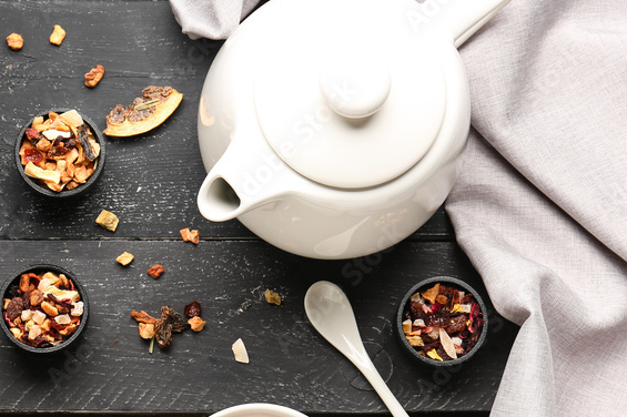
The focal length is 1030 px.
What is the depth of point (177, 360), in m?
0.56
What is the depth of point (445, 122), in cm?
46.5
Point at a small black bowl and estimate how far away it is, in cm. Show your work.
Position in the image: (456, 285)
Edges: (397, 336), (486, 304)
Size in pixels = √((486 − 397)² + (336 − 304)²) = 95 px
Real size ≈ 5.0 cm
Distance from the camera = focal length × real size ÷ size in pixels = 1030 × 5.0 ÷ 95 = 54.2 cm
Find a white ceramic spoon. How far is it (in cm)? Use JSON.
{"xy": [351, 345], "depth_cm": 55.5}
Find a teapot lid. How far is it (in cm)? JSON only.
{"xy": [350, 92], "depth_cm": 43.4}
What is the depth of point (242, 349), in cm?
55.7
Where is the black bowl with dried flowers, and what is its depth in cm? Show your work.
Position in the image: (442, 321)
Edges: (396, 327), (487, 314)
Size in pixels = √((487 − 396)² + (327 − 314)²) = 92 px
Real size ≈ 4.9 cm
Distance from the camera = focal length × real size ÷ size in pixels = 1030 × 4.9 ÷ 92 = 54.9 cm
